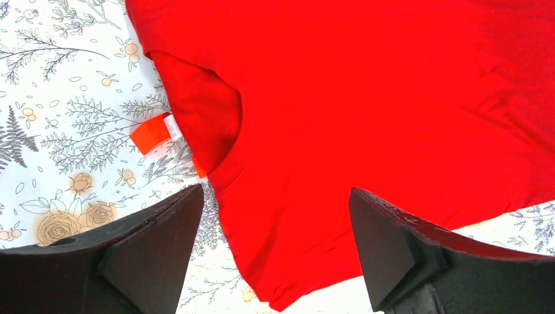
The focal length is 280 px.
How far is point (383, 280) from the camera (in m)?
0.101
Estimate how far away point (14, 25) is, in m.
0.268
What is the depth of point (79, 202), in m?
0.288
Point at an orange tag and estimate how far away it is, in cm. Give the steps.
Pixel: (149, 135)
Endpoints: (146, 120), (161, 143)
Size in pixels = √((161 − 146)² + (143 − 120)²) = 27 px
True size ≈ 2.7 cm
Distance from the camera = focal length × true size / size in pixels = 280 × 2.7 / 27 = 28.0 cm
